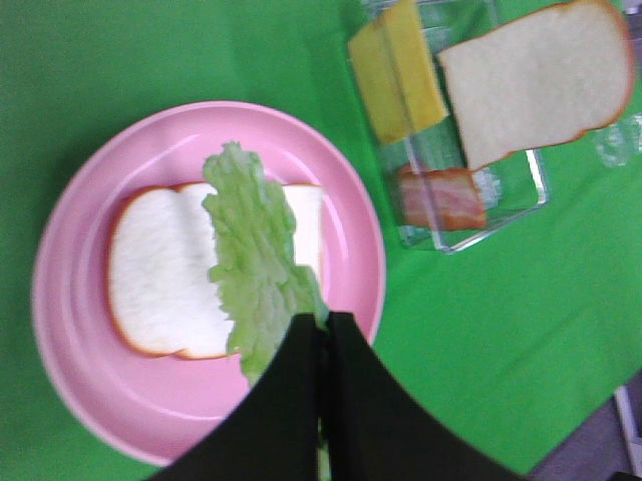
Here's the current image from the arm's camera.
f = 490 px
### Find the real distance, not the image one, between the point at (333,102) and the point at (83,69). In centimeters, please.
17.2

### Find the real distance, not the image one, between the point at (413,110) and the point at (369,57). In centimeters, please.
5.8

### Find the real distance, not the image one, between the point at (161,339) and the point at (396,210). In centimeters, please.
20.6

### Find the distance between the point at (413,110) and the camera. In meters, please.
0.343

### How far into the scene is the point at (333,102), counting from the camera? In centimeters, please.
37.8

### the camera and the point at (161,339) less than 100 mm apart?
no

